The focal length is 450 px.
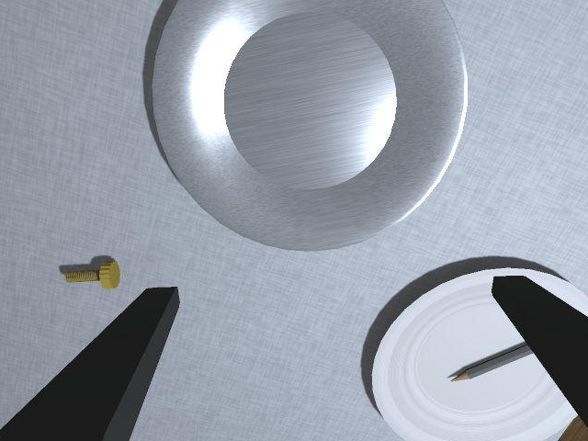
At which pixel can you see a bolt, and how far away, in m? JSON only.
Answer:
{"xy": [106, 275], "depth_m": 0.386}

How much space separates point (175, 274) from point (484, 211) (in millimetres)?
280

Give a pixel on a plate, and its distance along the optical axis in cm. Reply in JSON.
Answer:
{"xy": [310, 113], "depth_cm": 35.5}

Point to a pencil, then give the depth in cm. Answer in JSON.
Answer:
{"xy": [494, 363], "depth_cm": 43.2}

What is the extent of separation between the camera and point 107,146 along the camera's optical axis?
14.52 inches

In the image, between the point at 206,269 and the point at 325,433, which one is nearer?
the point at 206,269

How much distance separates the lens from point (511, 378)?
450 mm

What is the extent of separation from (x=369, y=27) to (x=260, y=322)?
273 millimetres

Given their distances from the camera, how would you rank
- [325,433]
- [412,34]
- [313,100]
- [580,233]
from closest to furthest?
[412,34], [313,100], [580,233], [325,433]

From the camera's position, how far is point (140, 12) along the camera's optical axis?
1.090ft

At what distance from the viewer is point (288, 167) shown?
371 mm

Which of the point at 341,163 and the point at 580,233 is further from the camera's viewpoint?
the point at 580,233

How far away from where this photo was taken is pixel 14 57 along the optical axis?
344 millimetres

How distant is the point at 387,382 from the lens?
0.44 meters

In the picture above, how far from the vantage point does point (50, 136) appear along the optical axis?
36.6cm

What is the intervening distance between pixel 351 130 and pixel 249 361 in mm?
245

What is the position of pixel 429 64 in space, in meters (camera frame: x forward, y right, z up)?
(0.333, 0.100, 0.115)

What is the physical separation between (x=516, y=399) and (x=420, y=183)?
26.7 centimetres

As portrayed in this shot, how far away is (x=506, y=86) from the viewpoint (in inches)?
13.80

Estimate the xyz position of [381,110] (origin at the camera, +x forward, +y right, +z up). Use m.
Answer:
(0.354, 0.069, 0.086)
